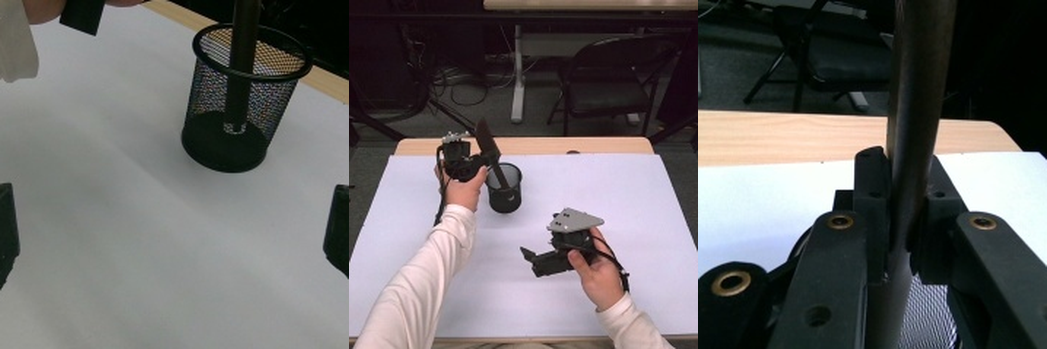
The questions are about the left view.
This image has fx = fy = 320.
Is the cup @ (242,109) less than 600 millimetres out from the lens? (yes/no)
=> Yes
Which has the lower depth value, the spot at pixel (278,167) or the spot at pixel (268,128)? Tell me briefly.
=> It looks like the spot at pixel (268,128) is nearer.
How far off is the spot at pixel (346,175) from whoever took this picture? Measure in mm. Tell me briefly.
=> 306 millimetres.
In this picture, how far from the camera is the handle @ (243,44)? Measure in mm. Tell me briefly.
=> Approximately 230 millimetres.
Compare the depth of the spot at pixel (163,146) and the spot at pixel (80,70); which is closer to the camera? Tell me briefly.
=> That's the spot at pixel (163,146).
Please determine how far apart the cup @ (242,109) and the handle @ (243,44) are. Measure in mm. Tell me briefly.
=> It's about 46 millimetres.
